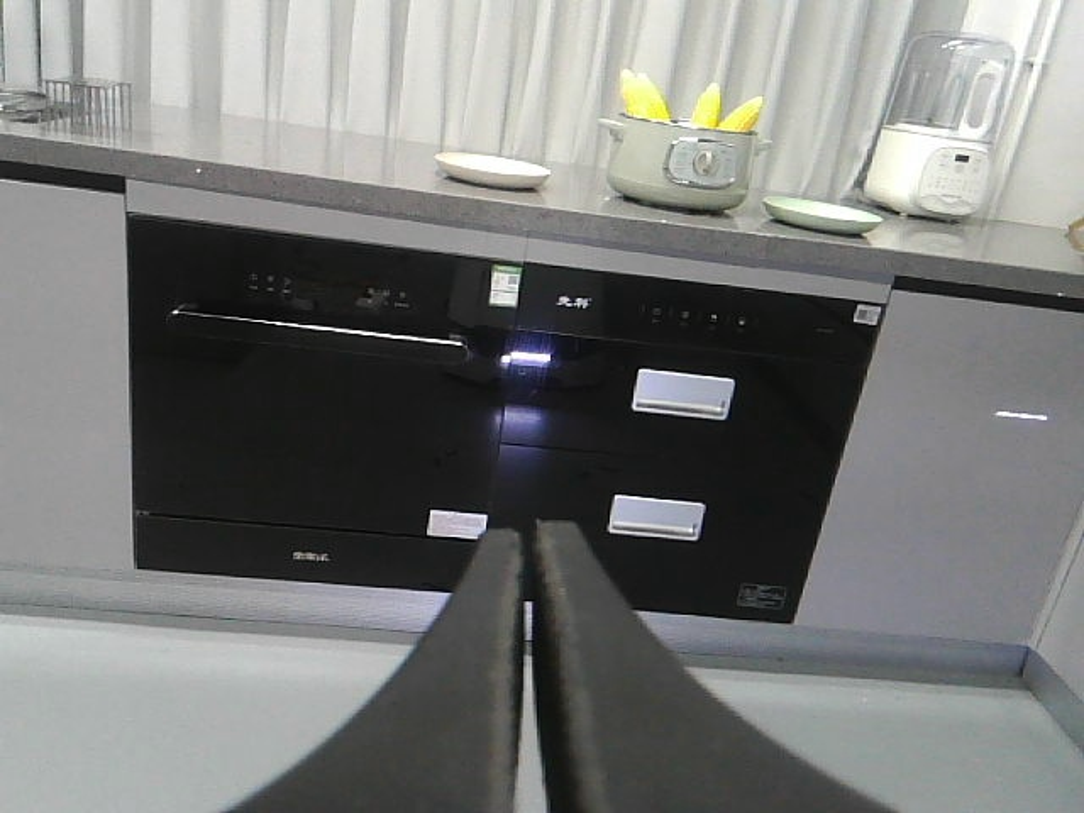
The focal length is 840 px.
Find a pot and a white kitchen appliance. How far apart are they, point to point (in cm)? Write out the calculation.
Pot: at (680, 165), depth ≈ 134.6 cm
White kitchen appliance: at (935, 143), depth ≈ 169.9 cm
Difference across the image ≈ 59.0 cm
Depth difference = 169.9 − 134.6 = 35.3 cm
Straight-line distance = √(difference across the image² + depth difference²) = √(59.0² + 35.3²) = 68.8 cm
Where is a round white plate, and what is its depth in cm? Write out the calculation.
Location: (510, 176)
Edge pixels: (438, 161), (545, 179)
Size in the image = √((545 − 438)² + (179 − 161)²) = 109 px
Real size ≈ 17.6 cm
Depth = focal length × real size / size in the image = 840 × 17.6 / 109 = 135.6 cm
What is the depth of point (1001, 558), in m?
1.550
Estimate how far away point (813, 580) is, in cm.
155.0
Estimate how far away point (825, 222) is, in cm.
136.8
